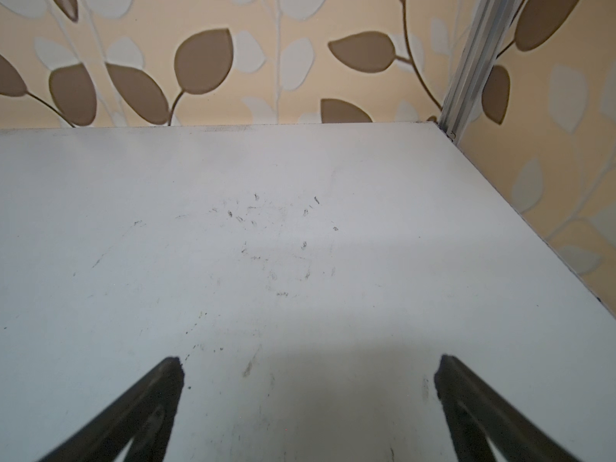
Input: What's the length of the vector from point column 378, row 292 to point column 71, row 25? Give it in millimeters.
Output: Close to 531mm.
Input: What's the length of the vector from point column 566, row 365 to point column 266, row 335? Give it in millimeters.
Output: Close to 213mm.
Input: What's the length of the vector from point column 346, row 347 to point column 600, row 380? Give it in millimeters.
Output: Close to 171mm.
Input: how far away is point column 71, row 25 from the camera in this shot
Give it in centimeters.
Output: Looks like 36.3cm.
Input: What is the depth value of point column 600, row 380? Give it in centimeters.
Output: That's 17.7cm.
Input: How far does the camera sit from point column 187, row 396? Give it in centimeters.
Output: Point column 187, row 396 sits about 16.9cm away.
